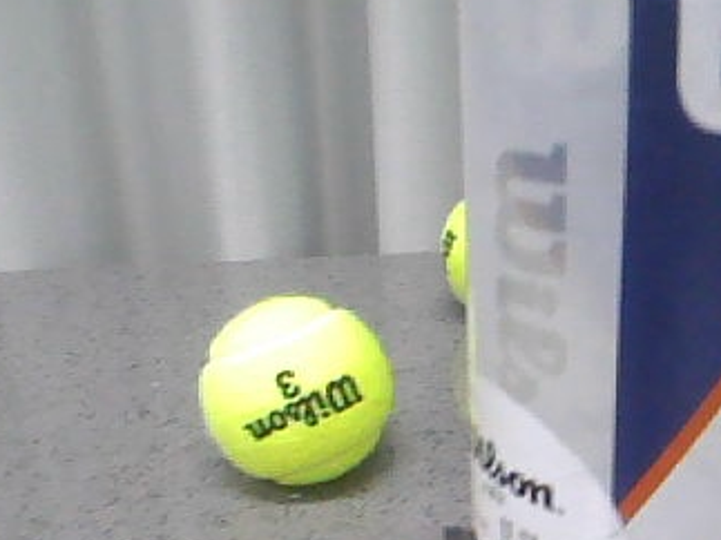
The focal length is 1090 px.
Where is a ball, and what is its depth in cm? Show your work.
Position in the image: (297, 382)
Edge pixels: (209, 361), (385, 419)
Size in the image = √((385 − 209)² + (419 − 361)²) = 185 px
True size ≈ 6.4 cm
Distance from the camera = focal length × true size ÷ size in the image = 1090 × 6.4 ÷ 185 = 37.7 cm
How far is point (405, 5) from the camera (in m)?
0.60
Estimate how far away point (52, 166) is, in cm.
63.0
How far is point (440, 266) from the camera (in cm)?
63.4
